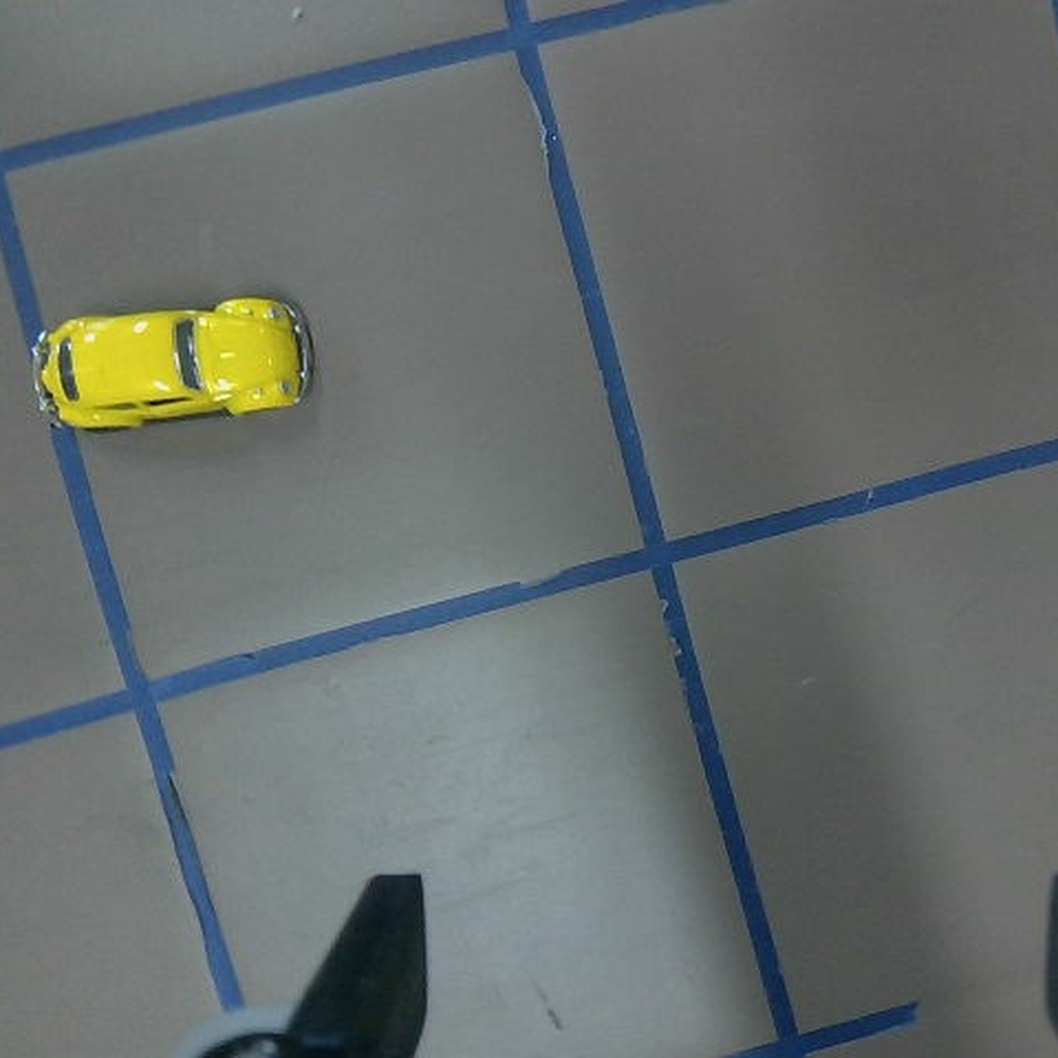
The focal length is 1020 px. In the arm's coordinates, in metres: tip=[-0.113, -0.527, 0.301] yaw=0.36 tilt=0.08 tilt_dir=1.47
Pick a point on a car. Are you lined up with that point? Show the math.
Car: pixel (106, 373)
Spot straight below the gripper: (653, 637)
Gap right in the image ≈ -0.228 m
Gap up in the image ≈ 0.118 m
Image right, in the arm's axes = (cos(yaw), sin(yaw)) = (cos(0.36), sin(0.36)) = (0.936, 0.352)
Image up, in the arm's axes = (-sin(yaw), cos(yaw)) = (-0.352, 0.936)
Move = gap right × image right + gap up × image up = -0.228 × (0.936, 0.352) + 0.118 × (-0.352, 0.936) = (-0.255, 0.030) m
New position = tip + move = (-0.113, -0.527) + (-0.255, 0.030) = (-0.368, -0.497) m
Length of the move = √((-0.255)² + 0.030²) = 0.257 m
Lined up (within 0.02 m)? 0.257 ≥ 0.02, so no
